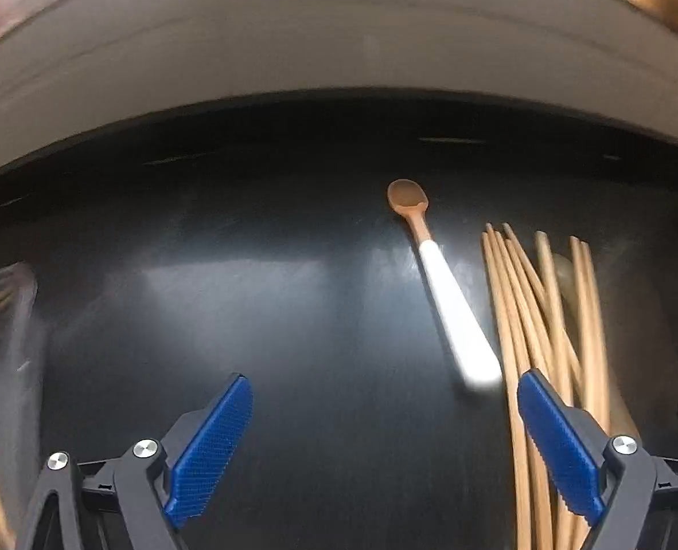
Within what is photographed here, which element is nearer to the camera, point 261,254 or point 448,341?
point 448,341

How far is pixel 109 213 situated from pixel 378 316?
219mm

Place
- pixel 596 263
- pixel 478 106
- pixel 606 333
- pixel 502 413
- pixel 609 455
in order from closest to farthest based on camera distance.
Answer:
pixel 609 455, pixel 502 413, pixel 606 333, pixel 596 263, pixel 478 106

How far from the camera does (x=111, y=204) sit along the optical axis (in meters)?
0.237

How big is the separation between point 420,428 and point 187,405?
114mm

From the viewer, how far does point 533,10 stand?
182 mm

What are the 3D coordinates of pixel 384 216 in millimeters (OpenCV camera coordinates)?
(29, -37, 223)

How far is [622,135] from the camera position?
0.264 meters

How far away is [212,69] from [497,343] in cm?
26.9

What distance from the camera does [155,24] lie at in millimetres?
180

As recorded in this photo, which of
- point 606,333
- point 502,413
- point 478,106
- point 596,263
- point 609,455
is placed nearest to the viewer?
point 609,455

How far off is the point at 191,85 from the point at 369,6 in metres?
0.144

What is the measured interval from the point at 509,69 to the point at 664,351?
9.91 inches

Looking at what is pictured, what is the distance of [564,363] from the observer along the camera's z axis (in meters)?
0.153

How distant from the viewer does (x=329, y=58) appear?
8.89 inches

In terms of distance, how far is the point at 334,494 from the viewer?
0.134 metres

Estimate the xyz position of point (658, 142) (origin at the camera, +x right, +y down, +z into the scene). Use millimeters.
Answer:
(370, -161, 264)

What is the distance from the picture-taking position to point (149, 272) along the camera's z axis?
0.201 meters

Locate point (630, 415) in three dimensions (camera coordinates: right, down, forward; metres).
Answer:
(0.165, 0.083, 0.139)

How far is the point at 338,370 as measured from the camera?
0.550 ft

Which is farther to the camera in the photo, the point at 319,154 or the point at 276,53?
the point at 319,154

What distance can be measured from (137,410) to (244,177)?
17.2 cm

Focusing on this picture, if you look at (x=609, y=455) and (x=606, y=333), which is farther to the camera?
(x=606, y=333)
